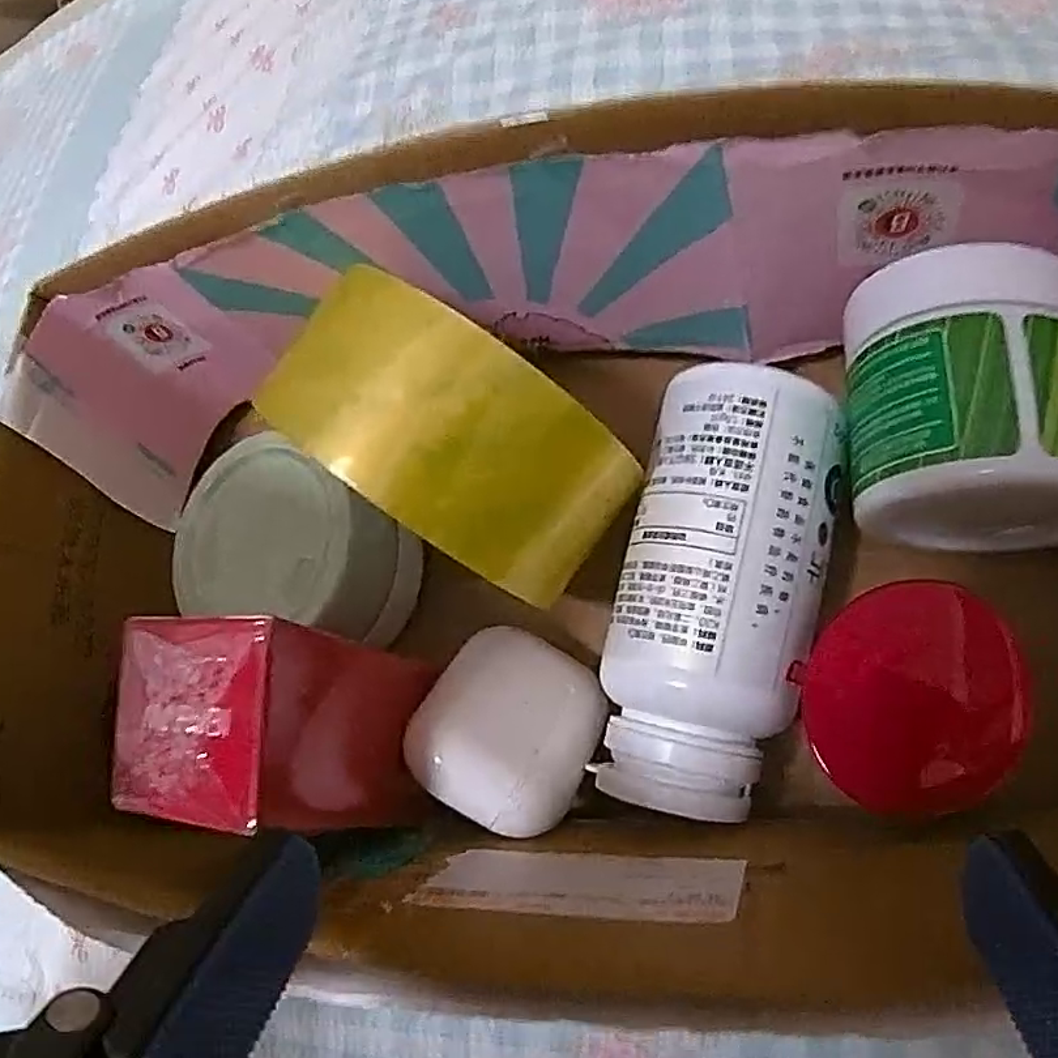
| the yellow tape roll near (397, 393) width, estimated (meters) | 0.04 |
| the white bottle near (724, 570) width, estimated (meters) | 0.05 |
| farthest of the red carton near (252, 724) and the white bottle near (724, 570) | white bottle |
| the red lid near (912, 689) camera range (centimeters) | 17 |
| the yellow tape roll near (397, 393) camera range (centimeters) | 16 |
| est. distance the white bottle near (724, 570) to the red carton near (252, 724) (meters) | 0.10 |
